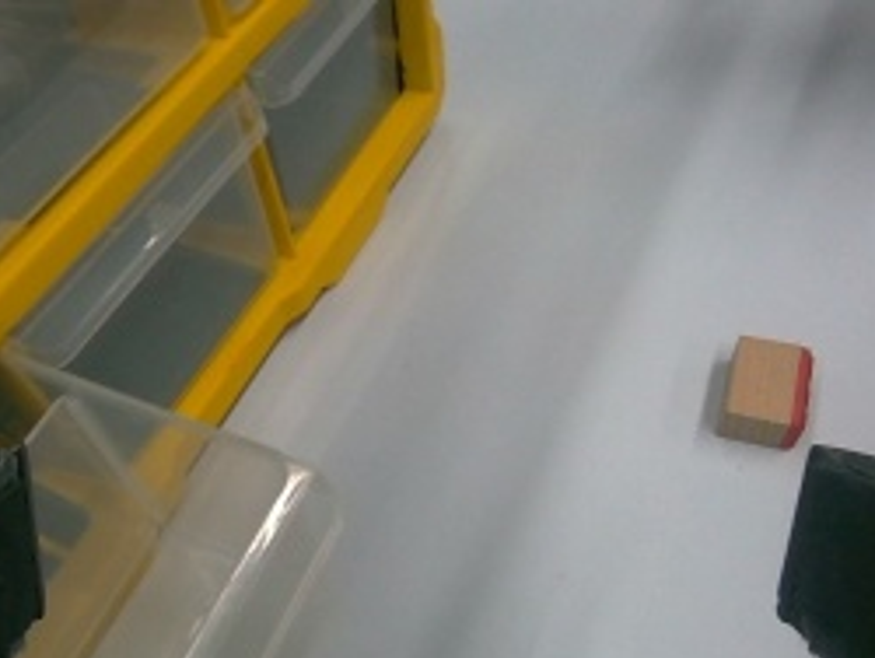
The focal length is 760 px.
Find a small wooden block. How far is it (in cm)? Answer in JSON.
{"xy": [761, 414], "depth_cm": 25.2}
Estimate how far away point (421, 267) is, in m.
0.339
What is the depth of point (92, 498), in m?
0.216
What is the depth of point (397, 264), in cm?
34.3
